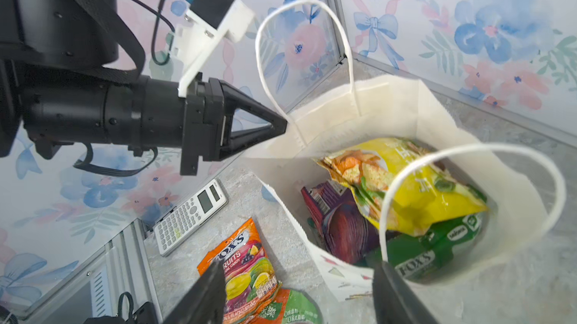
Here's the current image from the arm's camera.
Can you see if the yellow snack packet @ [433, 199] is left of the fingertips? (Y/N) N
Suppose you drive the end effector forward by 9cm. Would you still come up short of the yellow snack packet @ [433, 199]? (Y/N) Y
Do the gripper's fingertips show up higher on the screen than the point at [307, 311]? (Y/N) Y
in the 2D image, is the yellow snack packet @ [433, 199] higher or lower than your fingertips higher
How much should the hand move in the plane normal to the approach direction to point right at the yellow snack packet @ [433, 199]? right by 12.4cm / down by 8.0cm
